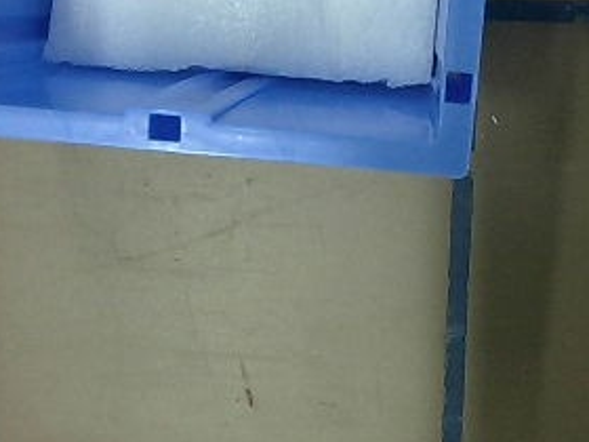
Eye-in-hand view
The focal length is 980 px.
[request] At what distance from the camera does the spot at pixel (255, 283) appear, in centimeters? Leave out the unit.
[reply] 48.4
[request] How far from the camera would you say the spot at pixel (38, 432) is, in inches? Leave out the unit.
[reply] 20.3
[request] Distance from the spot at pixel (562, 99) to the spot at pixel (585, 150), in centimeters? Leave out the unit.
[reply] 2.7
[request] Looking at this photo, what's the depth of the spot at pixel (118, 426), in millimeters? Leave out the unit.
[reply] 510
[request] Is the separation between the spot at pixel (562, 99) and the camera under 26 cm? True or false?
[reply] false
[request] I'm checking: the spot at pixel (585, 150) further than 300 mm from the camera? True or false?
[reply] true
